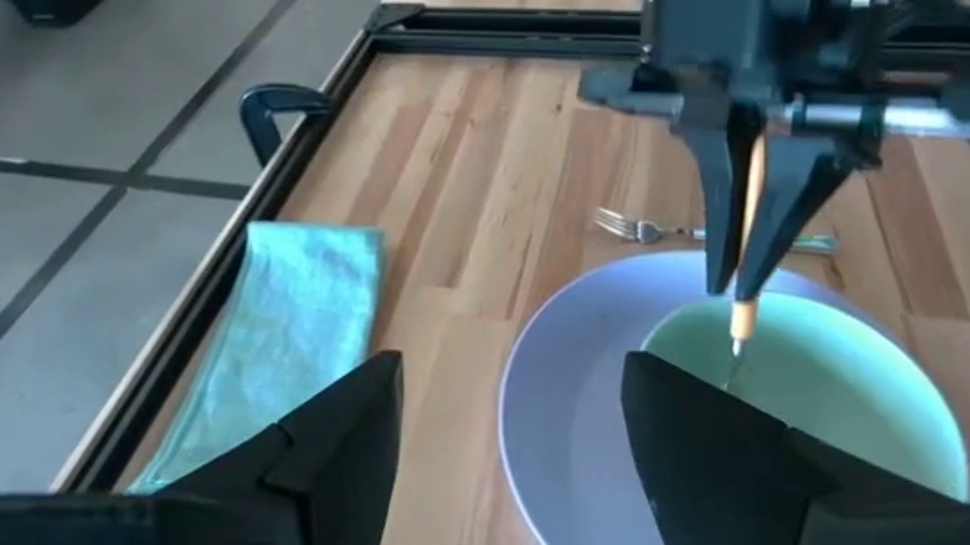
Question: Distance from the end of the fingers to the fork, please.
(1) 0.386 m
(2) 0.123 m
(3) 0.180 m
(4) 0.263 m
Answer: 1

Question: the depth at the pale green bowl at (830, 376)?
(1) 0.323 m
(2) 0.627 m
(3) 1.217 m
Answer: 1

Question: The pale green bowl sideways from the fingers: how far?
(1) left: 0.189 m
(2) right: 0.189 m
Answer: 2

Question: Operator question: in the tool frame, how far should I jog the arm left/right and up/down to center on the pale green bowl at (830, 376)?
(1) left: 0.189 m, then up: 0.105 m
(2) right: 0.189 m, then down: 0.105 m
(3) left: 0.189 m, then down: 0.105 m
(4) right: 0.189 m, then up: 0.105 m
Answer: 2

